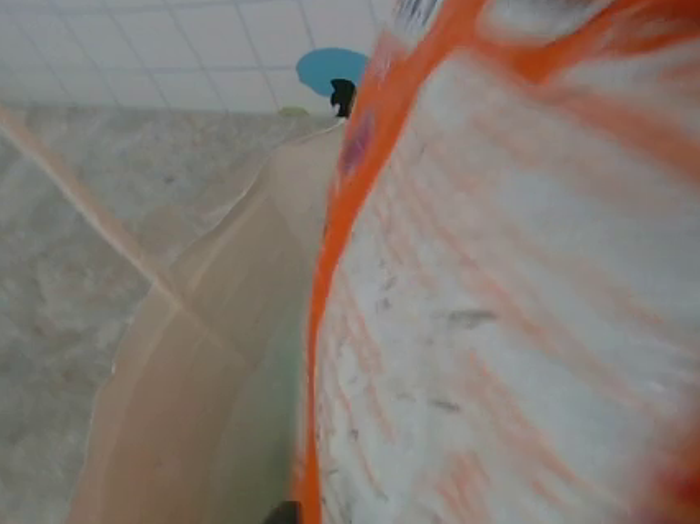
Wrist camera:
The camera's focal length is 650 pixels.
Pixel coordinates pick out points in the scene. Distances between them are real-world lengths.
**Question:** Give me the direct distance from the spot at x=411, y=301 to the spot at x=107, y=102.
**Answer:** 30.9 in

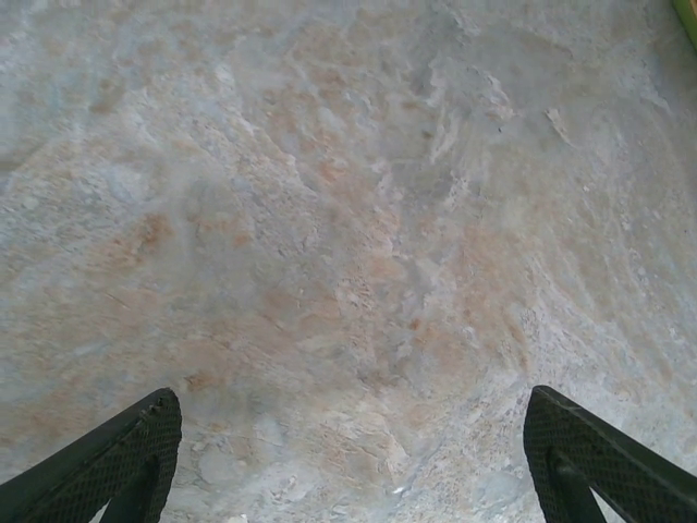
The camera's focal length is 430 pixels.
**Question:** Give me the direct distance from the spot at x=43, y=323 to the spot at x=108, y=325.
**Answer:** 0.9 in

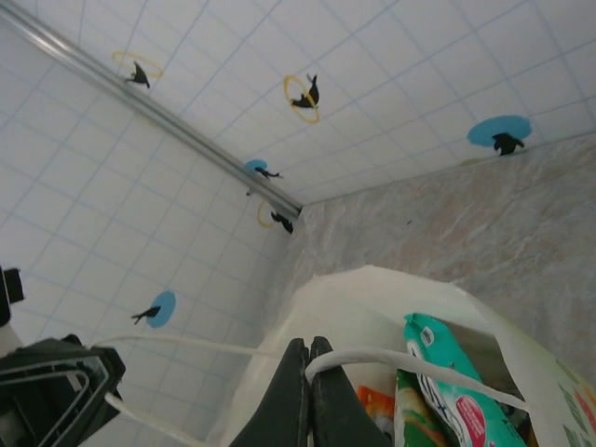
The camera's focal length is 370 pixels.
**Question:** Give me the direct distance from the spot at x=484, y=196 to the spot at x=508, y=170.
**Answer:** 1.9 in

